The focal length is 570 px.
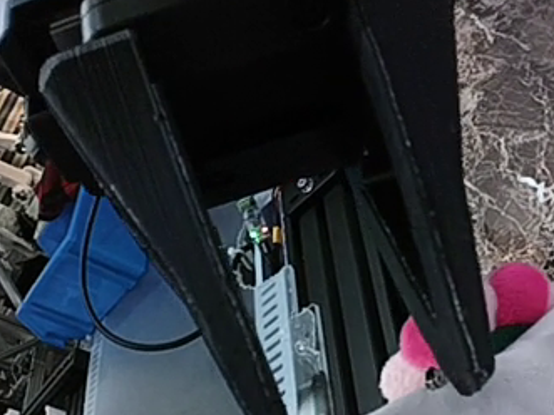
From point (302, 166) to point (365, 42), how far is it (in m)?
0.044

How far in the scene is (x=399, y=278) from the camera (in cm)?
12.4

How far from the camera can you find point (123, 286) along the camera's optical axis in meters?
0.711

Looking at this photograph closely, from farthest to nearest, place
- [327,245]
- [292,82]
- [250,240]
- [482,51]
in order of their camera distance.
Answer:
[250,240], [327,245], [482,51], [292,82]

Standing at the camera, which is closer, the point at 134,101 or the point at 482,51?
the point at 134,101

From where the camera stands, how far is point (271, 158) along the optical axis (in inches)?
5.24

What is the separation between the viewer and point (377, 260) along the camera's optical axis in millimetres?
370

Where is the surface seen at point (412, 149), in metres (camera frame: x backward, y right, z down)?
(-0.095, 0.023, -0.010)

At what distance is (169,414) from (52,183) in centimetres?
36.8

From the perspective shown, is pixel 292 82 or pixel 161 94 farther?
pixel 292 82

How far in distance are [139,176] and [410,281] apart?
5.9 cm

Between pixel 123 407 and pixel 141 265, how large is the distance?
0.600ft

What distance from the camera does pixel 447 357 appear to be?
0.098 m

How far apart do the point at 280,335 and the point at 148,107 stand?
33.9cm

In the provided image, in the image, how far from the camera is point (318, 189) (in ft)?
1.504

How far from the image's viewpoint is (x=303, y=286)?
1.391ft

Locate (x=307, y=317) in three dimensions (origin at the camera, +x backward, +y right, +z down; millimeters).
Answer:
(-395, 21, 76)

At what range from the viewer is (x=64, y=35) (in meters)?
0.112

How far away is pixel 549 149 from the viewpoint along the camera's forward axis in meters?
0.294

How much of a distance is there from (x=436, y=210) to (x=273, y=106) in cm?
4.4

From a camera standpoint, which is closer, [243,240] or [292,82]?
[292,82]

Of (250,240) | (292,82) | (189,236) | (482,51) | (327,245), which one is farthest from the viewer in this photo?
(250,240)

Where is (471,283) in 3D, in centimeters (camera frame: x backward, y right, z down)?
(-9.2, 3.3, 1.3)
